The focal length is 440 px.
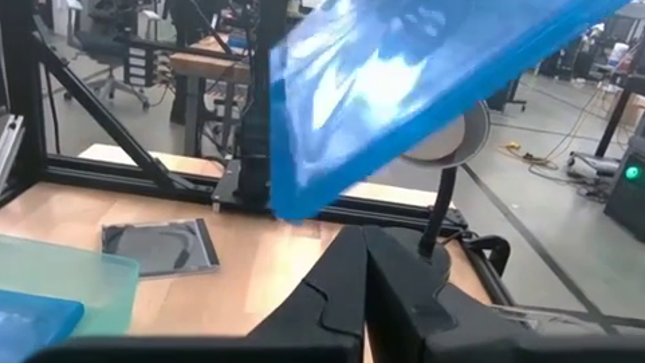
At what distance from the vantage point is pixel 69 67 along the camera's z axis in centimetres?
66.5

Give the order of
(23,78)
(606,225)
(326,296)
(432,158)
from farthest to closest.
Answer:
(606,225) > (23,78) > (432,158) > (326,296)

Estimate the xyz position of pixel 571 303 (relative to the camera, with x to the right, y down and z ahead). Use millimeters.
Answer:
(1297, 635, 2245)

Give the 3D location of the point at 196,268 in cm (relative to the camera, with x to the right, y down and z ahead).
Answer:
(-16.3, 11.3, 56.2)

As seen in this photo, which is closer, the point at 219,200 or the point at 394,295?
the point at 394,295

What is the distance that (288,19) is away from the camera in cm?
62.1

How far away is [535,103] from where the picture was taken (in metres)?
5.610

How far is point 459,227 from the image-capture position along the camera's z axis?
0.760 meters

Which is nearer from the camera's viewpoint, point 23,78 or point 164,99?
point 23,78

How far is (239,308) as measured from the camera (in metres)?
0.513

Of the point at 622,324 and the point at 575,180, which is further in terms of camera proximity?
the point at 575,180

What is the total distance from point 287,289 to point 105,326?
0.213m

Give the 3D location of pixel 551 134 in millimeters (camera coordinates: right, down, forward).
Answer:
(2572, -526, 4846)

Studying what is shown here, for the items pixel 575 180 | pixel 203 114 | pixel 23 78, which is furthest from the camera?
pixel 575 180

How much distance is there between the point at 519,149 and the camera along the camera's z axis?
14.797ft

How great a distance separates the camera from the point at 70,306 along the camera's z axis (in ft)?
1.515

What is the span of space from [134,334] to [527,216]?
3.203m

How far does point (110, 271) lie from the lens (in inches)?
18.23

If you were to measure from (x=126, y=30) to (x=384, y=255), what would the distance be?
219.8 centimetres

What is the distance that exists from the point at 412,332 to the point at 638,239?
151.74 inches

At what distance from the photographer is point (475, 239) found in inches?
28.32

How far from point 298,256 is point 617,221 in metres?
3.593

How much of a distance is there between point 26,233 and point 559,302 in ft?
7.852
